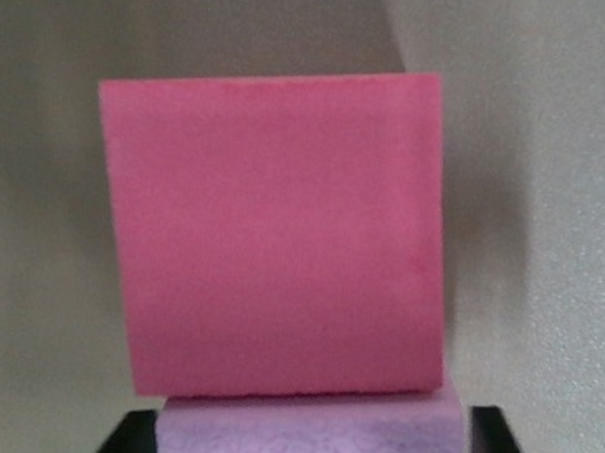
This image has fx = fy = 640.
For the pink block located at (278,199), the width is 0.058 metres.
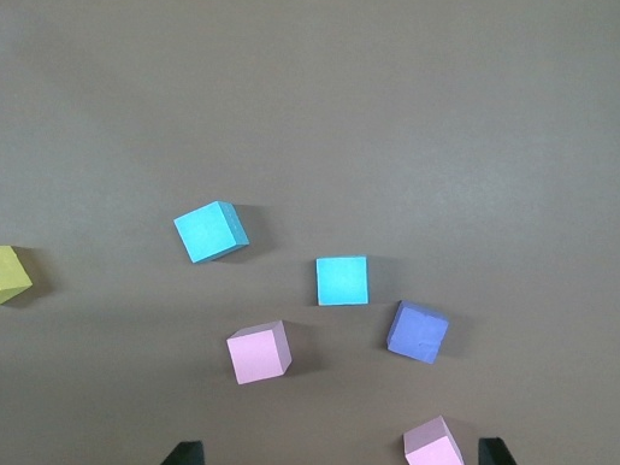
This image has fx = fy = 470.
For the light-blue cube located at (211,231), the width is 0.072 metres.
